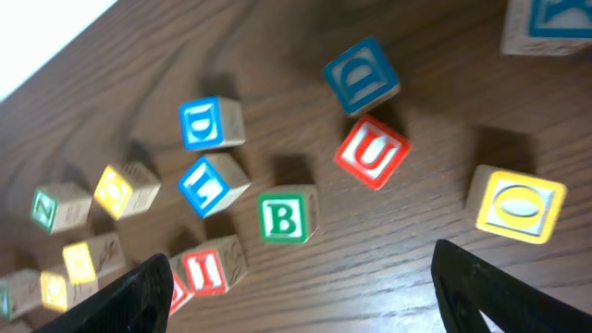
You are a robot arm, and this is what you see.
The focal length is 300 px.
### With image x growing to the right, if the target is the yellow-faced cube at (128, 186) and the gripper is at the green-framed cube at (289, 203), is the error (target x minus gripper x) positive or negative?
negative

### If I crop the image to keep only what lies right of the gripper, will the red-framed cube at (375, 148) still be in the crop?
yes

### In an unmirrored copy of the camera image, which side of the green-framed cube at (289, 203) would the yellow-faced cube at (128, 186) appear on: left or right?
left

